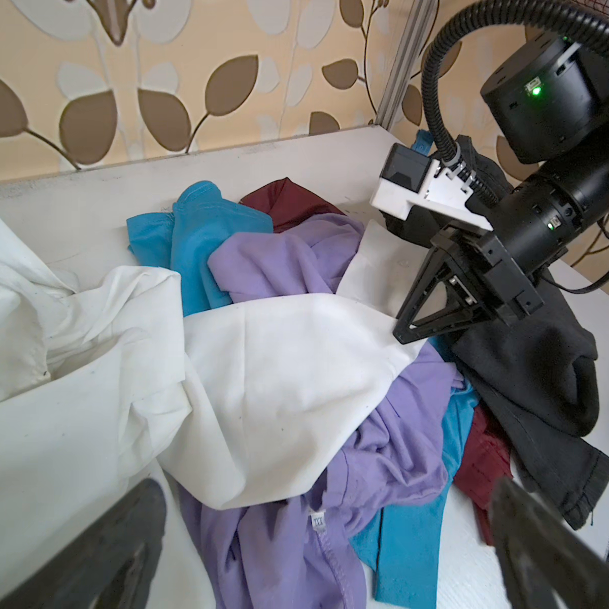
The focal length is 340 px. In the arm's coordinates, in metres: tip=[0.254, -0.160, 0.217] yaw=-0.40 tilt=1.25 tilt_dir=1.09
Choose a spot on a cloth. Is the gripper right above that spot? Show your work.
Cloth: at (281, 199)
Going straight down, the gripper lands at: (261, 592)
Error right in the picture ≈ -0.026 m (as if seen from straight overhead; perspective puts the point's pixel right of the landing spot)
Error up in the picture ≈ 0.380 m
Picture right, in the arm's axes = (cos(yaw), sin(yaw)) = (cos(-0.40), sin(-0.40)) = (0.921, -0.389)
Picture up, in the arm's axes = (-sin(yaw), cos(yaw)) = (0.389, 0.921)
Move = error right · picture right + error up · picture up = -0.026 · (0.921, -0.389) + 0.380 · (0.389, 0.921) = (0.124, 0.360) m
Goal = tip + move = (0.254, -0.160) + (0.124, 0.360) = (0.378, 0.200) m
Length of the move = √(0.124² + 0.360²) = 0.381 m
Lined up (within 0.02 m)? 0.381 ≥ 0.02, so no
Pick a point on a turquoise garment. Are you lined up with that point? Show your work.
Turquoise garment: at (176, 239)
Going straight down, the gripper lands at: (261, 592)
Error right in the picture ≈ -0.127 m
Error up in the picture ≈ 0.269 m
Picture right, in the arm's axes = (cos(yaw), sin(yaw)) = (cos(-0.40), sin(-0.40)) = (0.921, -0.389)
Picture up, in the arm's axes = (-sin(yaw), cos(yaw)) = (0.389, 0.921)
Move = error right · picture right + error up · picture up = -0.127 · (0.921, -0.389) + 0.269 · (0.389, 0.921) = (-0.012, 0.297) m
Goal = tip + move = (0.254, -0.160) + (-0.012, 0.297) = (0.242, 0.137) m
Length of the move = √((-0.012)² + 0.297²) = 0.297 m
Lined up (within 0.02 m)? 0.297 ≥ 0.02, so no
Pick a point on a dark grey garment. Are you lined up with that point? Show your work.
Dark grey garment: at (528, 364)
Going straight down, the gripper lands at: (261, 592)
Error right in the picture ≈ 0.251 m
Error up in the picture ≈ 0.174 m
Picture right, in the arm's axes = (cos(yaw), sin(yaw)) = (cos(-0.40), sin(-0.40)) = (0.921, -0.389)
Picture up, in the arm's axes = (-sin(yaw), cos(yaw)) = (0.389, 0.921)
Move = error right · picture right + error up · picture up = 0.251 · (0.921, -0.389) + 0.174 · (0.389, 0.921) = (0.299, 0.063) m
Goal = tip + move = (0.254, -0.160) + (0.299, 0.063) = (0.553, -0.097) m
Length of the move = √(0.299² + 0.063²) = 0.306 m
Lined up (within 0.02 m)? 0.306 ≥ 0.02, so no
